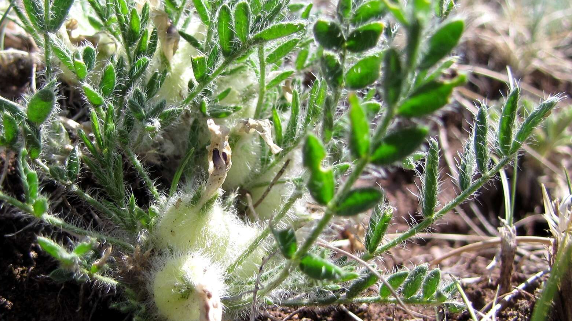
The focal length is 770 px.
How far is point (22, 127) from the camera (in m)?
0.111
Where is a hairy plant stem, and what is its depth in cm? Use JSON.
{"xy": [28, 207], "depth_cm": 10.5}
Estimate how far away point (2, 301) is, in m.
0.124
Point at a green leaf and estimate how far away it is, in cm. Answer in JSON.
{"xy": [430, 181], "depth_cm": 11.6}
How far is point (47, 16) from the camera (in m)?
0.110
